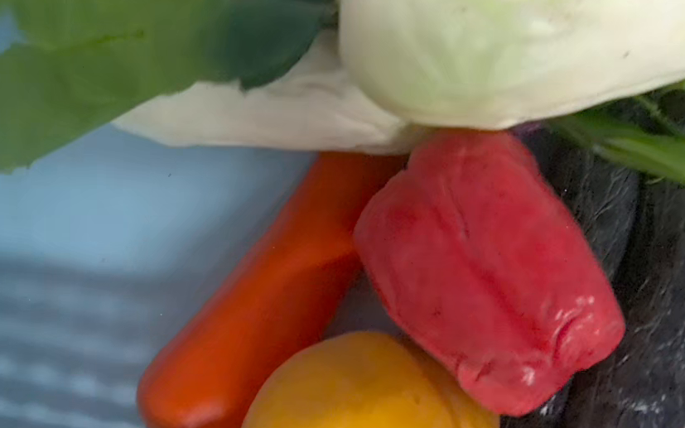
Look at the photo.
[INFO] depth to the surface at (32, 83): 5.5 inches
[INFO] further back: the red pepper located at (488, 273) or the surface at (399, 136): The surface at (399, 136)
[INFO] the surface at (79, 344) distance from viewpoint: 8.1 inches
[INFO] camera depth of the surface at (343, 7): 5.0 inches
